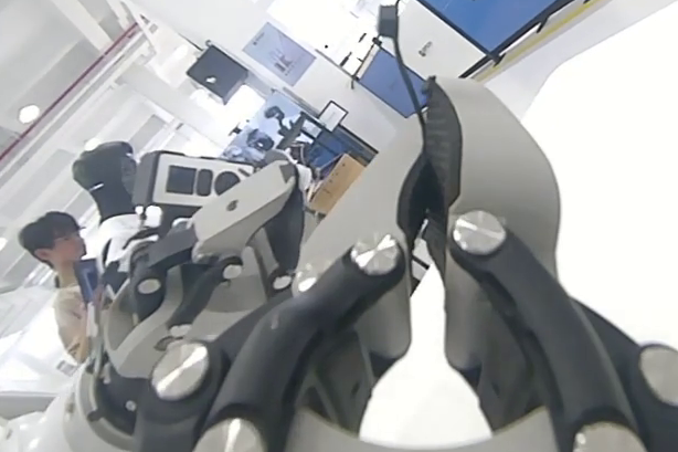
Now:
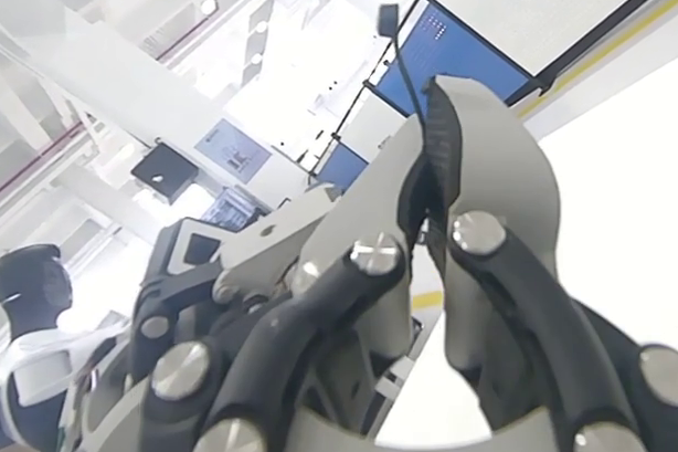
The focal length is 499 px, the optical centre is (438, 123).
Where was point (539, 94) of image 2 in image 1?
[584, 1]
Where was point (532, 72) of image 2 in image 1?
out of view
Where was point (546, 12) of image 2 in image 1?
out of view
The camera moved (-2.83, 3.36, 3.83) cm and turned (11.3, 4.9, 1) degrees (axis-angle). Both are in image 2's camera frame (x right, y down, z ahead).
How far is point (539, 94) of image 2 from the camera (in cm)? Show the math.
In image 1: (584, 1)
Lens distortion: small
With the camera's turn undone = (584, 1) rotated by (-11.3, -4.9, -1) degrees = (534, 101)
Parallax in y = 101 - 94 = 7 px, too small to triangulate
Depth: about 335.7 cm
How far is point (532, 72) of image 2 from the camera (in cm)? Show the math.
In image 1: out of view, so can't triangulate
Depth: about 334.5 cm
